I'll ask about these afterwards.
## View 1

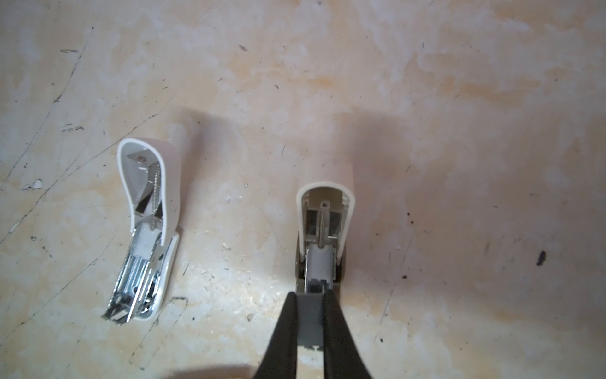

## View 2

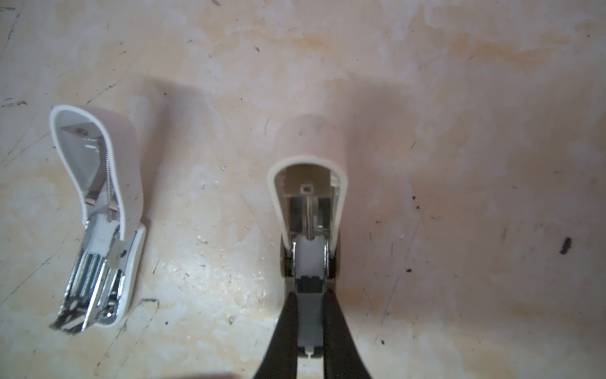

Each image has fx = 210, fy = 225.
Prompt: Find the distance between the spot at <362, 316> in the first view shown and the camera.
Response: about 136 mm

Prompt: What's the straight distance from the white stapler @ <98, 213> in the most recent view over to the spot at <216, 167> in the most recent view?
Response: about 61 mm

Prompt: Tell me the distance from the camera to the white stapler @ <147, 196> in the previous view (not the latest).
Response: about 125 mm

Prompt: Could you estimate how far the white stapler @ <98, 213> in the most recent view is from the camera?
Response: about 107 mm

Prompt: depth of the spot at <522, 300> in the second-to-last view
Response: about 131 mm

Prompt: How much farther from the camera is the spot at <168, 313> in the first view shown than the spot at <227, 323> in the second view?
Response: 22 mm

